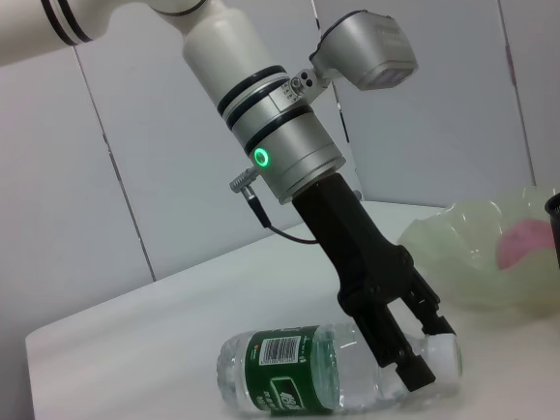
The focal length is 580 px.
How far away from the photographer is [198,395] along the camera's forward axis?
0.529 meters

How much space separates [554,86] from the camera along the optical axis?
0.629m

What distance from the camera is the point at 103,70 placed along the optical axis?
0.887 metres

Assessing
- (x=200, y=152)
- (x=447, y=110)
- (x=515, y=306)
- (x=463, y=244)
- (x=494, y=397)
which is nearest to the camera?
(x=494, y=397)

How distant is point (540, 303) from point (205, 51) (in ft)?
1.148

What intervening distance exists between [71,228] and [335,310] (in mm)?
461

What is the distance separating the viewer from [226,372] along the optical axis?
0.454 meters

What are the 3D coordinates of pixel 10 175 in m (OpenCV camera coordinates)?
(-0.385, -0.049, 0.847)

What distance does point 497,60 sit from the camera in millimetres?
686

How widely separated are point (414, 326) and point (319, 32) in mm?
632

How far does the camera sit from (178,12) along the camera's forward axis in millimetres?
435

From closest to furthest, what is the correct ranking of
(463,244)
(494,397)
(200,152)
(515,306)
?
(494,397) < (515,306) < (463,244) < (200,152)

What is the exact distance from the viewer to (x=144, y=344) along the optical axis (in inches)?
27.22

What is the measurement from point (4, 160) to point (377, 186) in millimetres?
589

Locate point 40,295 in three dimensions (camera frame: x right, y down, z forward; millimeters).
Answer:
(-354, 126, 878)

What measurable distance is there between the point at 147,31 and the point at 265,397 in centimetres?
65.3

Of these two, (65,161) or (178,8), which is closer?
(178,8)

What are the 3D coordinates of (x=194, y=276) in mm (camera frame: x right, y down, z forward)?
(-132, 103, 912)

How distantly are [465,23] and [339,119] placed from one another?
1.180 feet

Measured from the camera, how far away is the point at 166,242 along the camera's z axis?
3.123 feet

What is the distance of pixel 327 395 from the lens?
42.0 cm

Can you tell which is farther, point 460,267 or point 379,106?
point 379,106

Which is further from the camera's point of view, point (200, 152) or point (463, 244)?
point (200, 152)
